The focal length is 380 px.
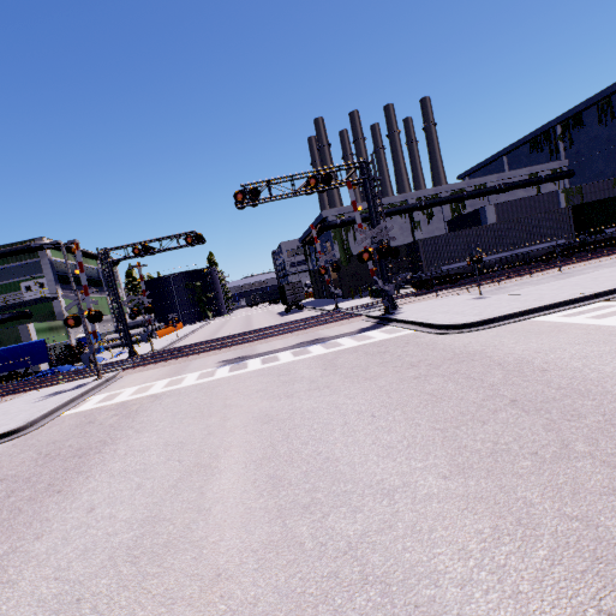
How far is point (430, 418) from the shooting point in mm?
6938

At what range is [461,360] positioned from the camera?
1030cm

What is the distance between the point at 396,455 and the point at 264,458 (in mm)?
2294

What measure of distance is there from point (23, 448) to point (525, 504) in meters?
12.5

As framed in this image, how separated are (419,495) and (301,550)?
160 centimetres

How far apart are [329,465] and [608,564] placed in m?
3.43

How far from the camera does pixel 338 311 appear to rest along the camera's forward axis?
31.2 meters

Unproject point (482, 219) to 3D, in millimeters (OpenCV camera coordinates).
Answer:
(17764, -8964, 41498)

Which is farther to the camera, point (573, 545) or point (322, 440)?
point (322, 440)

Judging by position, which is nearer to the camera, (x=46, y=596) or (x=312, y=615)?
(x=312, y=615)

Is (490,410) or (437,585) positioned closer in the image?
(437,585)

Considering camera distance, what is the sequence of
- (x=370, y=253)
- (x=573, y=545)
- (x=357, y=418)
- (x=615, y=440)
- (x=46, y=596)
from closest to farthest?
(x=573, y=545)
(x=46, y=596)
(x=615, y=440)
(x=357, y=418)
(x=370, y=253)

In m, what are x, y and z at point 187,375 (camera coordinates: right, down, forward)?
(-5.56, 3.14, 17.19)

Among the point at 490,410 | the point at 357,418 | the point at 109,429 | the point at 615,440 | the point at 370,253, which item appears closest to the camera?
the point at 615,440

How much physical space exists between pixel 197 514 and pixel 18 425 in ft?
36.4

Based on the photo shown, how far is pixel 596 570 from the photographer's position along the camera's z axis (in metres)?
3.19

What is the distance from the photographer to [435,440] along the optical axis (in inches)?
239

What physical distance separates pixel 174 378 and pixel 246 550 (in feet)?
45.5

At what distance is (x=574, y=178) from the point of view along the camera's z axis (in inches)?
1967

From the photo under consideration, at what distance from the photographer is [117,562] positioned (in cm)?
438

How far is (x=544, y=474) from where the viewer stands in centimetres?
463

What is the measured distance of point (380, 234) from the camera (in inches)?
852

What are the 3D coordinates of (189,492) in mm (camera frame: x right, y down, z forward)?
(-1898, 2952, 5826)
